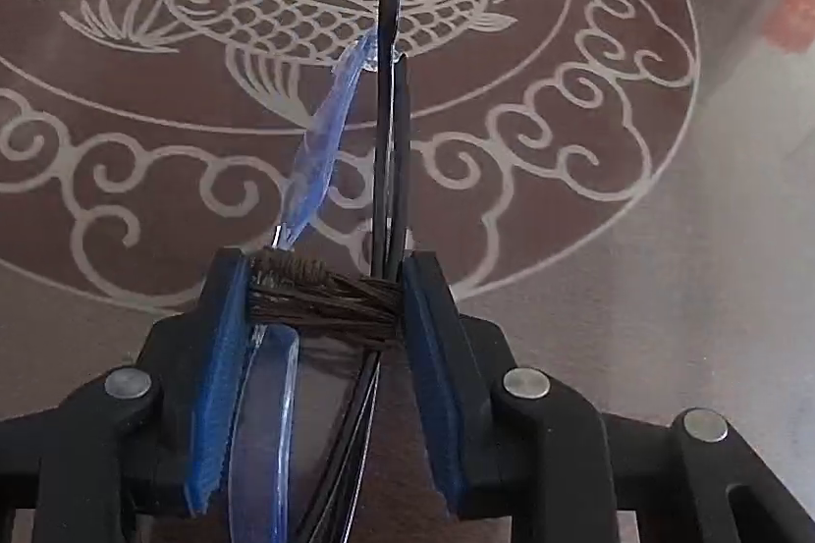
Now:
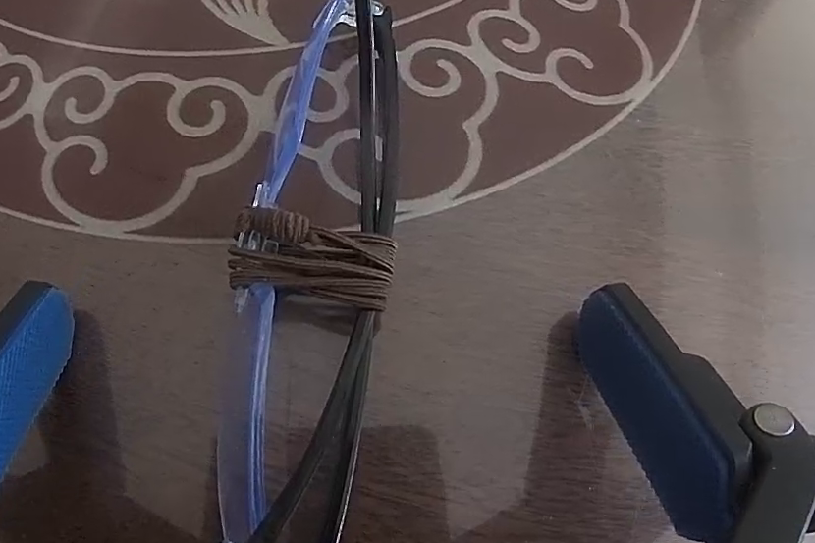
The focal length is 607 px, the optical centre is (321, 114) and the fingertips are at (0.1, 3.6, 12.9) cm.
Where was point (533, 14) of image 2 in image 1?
[546, 110]
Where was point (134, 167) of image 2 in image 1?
[166, 243]
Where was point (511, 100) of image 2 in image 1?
[525, 195]
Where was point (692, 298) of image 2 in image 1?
[681, 380]
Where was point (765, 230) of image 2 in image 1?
[744, 314]
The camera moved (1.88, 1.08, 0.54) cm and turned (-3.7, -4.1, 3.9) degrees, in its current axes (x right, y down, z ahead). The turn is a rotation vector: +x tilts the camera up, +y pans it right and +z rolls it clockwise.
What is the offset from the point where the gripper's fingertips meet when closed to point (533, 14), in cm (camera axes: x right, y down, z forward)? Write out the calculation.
In image 1: (546, 110)
Lens distortion: small
Corrected for the turn = (546, 110) rotated by (3.7, 4.1, -3.9) degrees = (595, 53)
Disparity in x = 595 - 533 = 62 px
Pixels from centre = 595 - 321 = 274 px
Depth = (focal length * move right - pixels from centre * move ahead) / disparity = (607 * 1.88 - 274 * 0.54) / 62 = (1141.16 - 147.96) / 62 = 993.2 / 62 = 16.0 cm
Right of the camera ~ 5.9 cm
Down from the camera ~ -2.8 cm
Offset = (right, down, depth) - fingertips = (5.9, -2.8, 16.0) - (0.1, 3.6, 12.9) = (5.8, -6.4, 3.1) cm
Would the fingertips close on that exact spot? no
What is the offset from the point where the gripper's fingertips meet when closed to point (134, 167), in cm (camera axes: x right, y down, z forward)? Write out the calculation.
In image 1: (166, 243)
Lens distortion: small
Corrected for the turn = (166, 243) rotated by (3.7, 4.1, -3.9) degrees = (221, 209)
Disparity in x = 221 - 134 = 87 px
Pixels from centre = 221 - 321 = -100 px
Depth = (focal length * move right - pixels from centre * move ahead) / disparity = (607 * 1.88 - (-100) * 0.54) / 87 = (1141.16 - (-54)) / 87 = 1195.16 / 87 = 13.7 cm
Right of the camera ~ -4.4 cm
Down from the camera ~ 1.2 cm
Offset = (right, down, depth) - fingertips = (-4.4, 1.2, 13.7) - (0.1, 3.6, 12.9) = (-4.5, -2.4, 0.8) cm
Would the fingertips close on that exact spot? no
